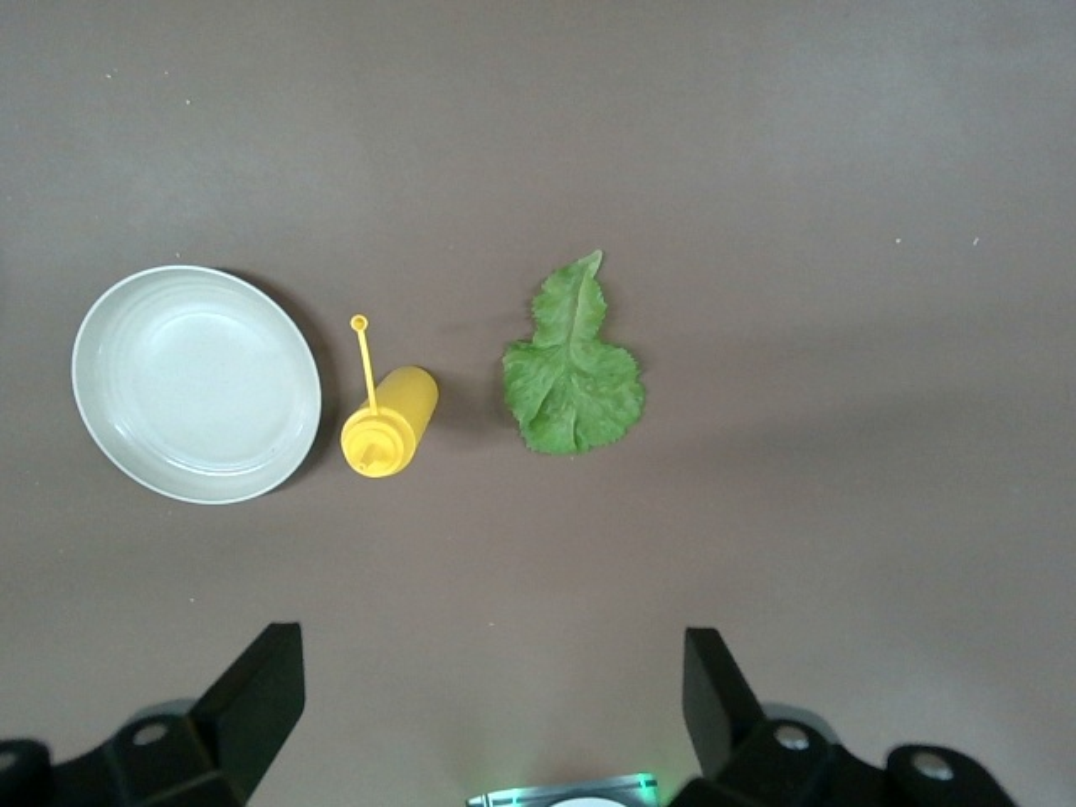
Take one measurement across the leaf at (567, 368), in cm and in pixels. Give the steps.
Physical size ≈ 14.2 cm
Edge pixels: (541, 288), (593, 448)
Size in pixels = sqrt((593 - 541)^2 + (448 - 288)^2) = 168 px
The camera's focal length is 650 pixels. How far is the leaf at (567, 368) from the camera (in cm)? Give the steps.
Distance = focal length * physical size / size in pixels = 650 * 14.2 / 168 = 54.9 cm
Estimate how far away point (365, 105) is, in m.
0.495
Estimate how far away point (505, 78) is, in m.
0.491
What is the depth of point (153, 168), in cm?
50.5
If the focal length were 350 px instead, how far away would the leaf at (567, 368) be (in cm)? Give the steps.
Distance = focal length * physical size / size in pixels = 350 * 14.2 / 168 = 29.6 cm
